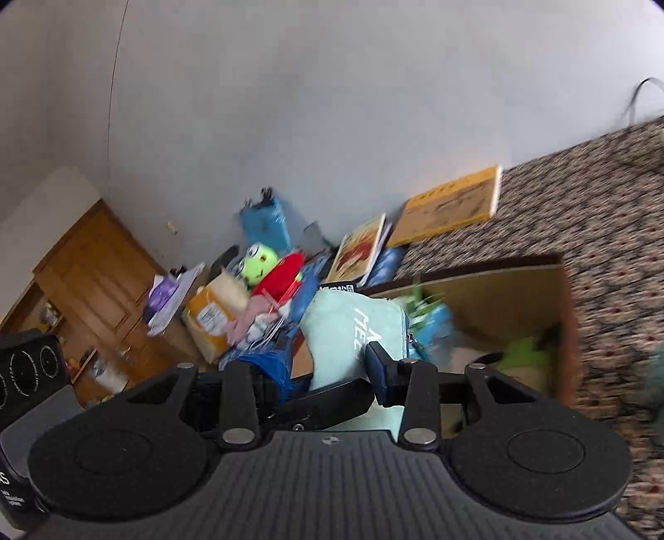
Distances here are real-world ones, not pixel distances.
The straight-line distance between the spot at pixel [348, 58] and the spot at pixel [143, 106] is 96.6 cm.
The straight-line distance between the spot at pixel [514, 194] and the spot at pixel [107, 101] is 172.7 cm.
The straight-line distance between the spot at pixel [85, 245] and the spot at pixel [214, 86] is 210.4 cm.
The z-distance from the camera to the spot at pixel [85, 245] is 197.1 cm.
The distance from the camera to the spot at pixel [214, 86] comes out to 77.5 cm.
The camera sees the spot at pixel [143, 106] at a depth of 99.3 cm.
The depth of the spot at pixel [107, 101] is 107.1 cm.
